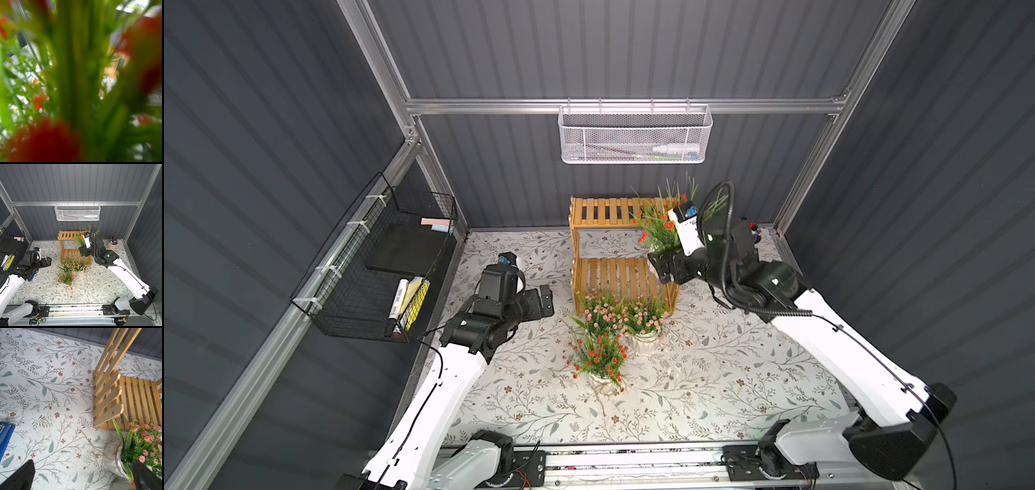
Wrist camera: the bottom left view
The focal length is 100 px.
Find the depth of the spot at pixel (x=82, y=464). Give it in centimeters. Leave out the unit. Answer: 29.7
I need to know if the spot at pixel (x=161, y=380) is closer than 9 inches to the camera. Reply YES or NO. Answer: NO
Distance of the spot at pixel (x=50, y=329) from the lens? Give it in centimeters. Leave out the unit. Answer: 44.7
